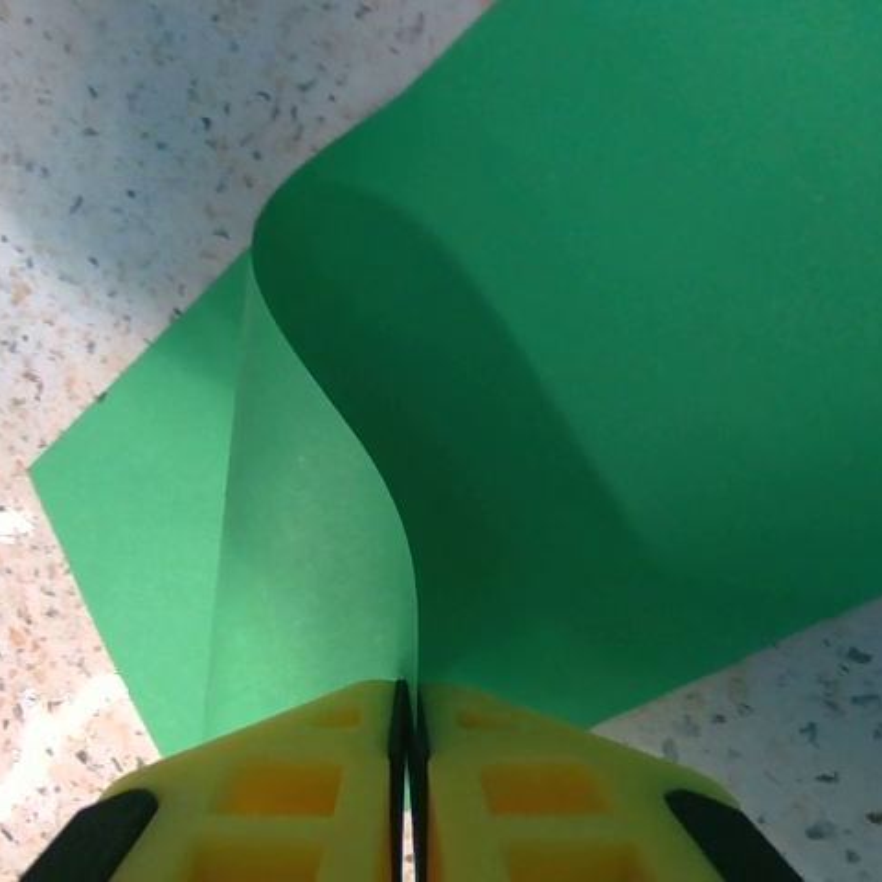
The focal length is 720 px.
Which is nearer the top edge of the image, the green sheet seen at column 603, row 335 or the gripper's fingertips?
The green sheet seen at column 603, row 335
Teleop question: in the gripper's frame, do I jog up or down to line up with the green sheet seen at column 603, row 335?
Up
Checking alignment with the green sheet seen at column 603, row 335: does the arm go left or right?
Right
